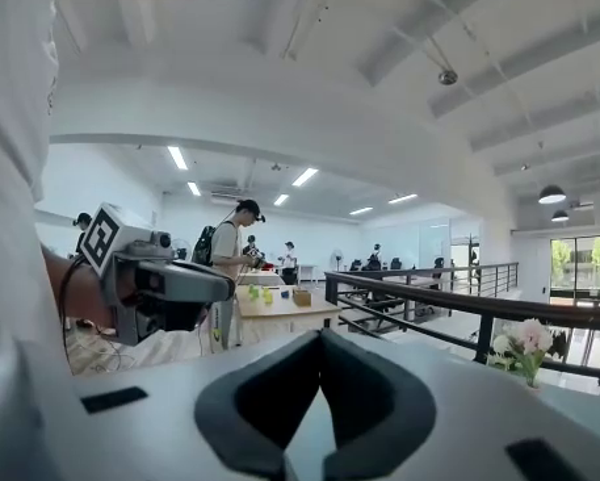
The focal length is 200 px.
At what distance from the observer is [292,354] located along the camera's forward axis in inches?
3.40

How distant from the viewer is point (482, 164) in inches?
135.13

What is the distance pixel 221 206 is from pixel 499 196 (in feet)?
26.110

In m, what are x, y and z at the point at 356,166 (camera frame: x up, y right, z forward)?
(0.883, 0.661, 2.186)

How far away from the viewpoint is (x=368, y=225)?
6057 mm

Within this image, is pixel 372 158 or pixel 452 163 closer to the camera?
pixel 372 158

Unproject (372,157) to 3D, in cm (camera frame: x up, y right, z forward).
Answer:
(106.1, 90.4, 227.6)

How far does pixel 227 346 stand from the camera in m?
1.702

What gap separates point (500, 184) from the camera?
375.1 centimetres

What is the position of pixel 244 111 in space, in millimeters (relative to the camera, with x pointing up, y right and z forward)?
(1270, -569, 1725)

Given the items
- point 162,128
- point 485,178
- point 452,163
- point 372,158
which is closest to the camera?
point 162,128

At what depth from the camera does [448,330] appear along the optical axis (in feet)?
7.929

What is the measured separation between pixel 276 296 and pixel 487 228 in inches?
204.19

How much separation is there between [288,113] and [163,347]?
299.4 centimetres

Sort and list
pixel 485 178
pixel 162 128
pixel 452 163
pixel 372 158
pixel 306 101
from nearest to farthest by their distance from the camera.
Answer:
pixel 162 128
pixel 306 101
pixel 372 158
pixel 452 163
pixel 485 178

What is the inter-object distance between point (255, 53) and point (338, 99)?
1.151m

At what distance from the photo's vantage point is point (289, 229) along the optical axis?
5765mm

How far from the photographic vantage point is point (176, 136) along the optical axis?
149.8cm

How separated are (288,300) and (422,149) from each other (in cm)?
301.5

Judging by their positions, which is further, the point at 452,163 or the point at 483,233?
the point at 483,233

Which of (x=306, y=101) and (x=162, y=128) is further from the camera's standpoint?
(x=306, y=101)

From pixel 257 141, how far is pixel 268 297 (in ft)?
4.825

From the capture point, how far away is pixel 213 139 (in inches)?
63.66
